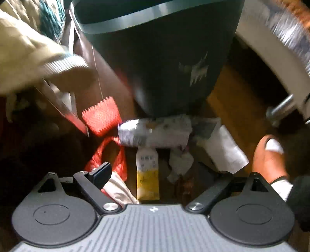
**What's the depth to the orange slipper at (x=269, y=159)? No need to be exact.**
Approx. 26 cm.

**Estimate how far from the lens the dark bin at (x=164, y=58) is. No need to be exact.**
Approx. 12 cm.

**What distance is the crumpled wrapper at (x=155, y=133) from the camera at? No need to be exact.**
Approx. 29 cm.

**the depth at point (x=254, y=80)? No need to be exact.**
Approx. 40 cm.

